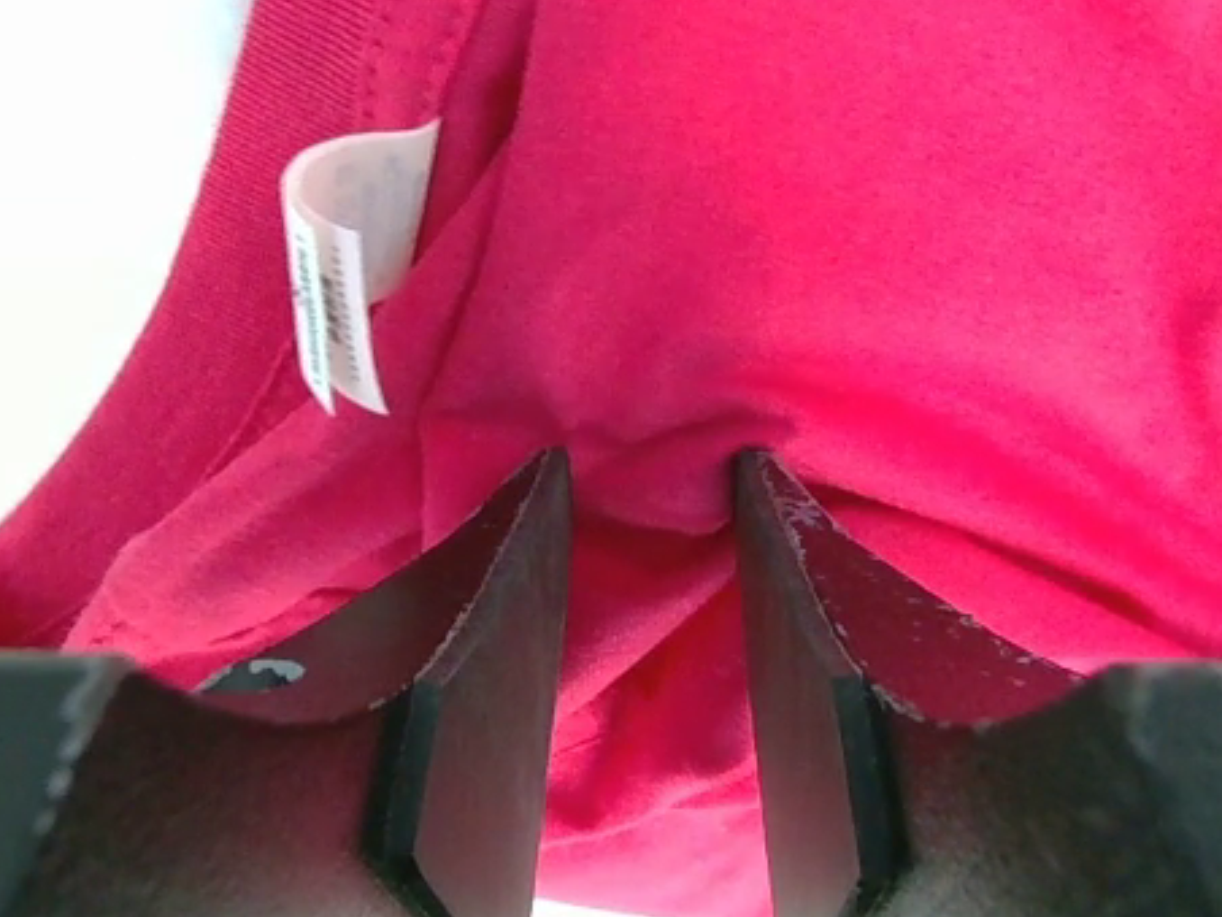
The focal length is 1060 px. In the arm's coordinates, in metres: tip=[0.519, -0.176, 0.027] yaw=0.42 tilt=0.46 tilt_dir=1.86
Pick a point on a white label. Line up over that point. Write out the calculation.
White label: pixel (350, 293)
Spot straight below the gripper: (648, 471)
Error right in the picture ≈ -0.033 m
Error up in the picture ≈ 0.037 m
Picture right, in the arm's axes = (cos(yaw), sin(yaw)) = (cos(0.42), sin(0.42)) = (0.913, 0.408)
Picture up, in the arm's axes = (-sin(yaw), cos(yaw)) = (-0.408, 0.913)
Move = error right · picture right + error up · picture up = -0.033 · (0.913, 0.408) + 0.037 · (-0.408, 0.913) = (-0.045, 0.020) m
New position = tip + move = (0.519, -0.176) + (-0.045, 0.020) = (0.474, -0.156) m
Length of the move = √((-0.045)² + 0.020²) = 0.049 m
Lined up before the move (within 0.02 m)? 0.049 ≥ 0.02, so no
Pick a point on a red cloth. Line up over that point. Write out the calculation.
Red cloth: pixel (952, 90)
Spot straight below the gripper: (648, 471)
Error right in the picture ≈ 0.035 m
Error up in the picture ≈ 0.054 m
Picture right, in the arm's axes = (cos(yaw), sin(yaw)) = (cos(0.42), sin(0.42)) = (0.913, 0.408)
Picture up, in the arm's axes = (-sin(yaw), cos(yaw)) = (-0.408, 0.913)
Move = error right · picture right + error up · picture up = 0.035 · (0.913, 0.408) + 0.054 · (-0.408, 0.913) = (0.010, 0.064) m
New position = tip + move = (0.519, -0.176) + (0.010, 0.064) = (0.529, -0.112) m
Length of the move = √(0.010² + 0.064²) = 0.065 m
Lined up before the move (within 0.02 m)? 0.065 ≥ 0.02, so no
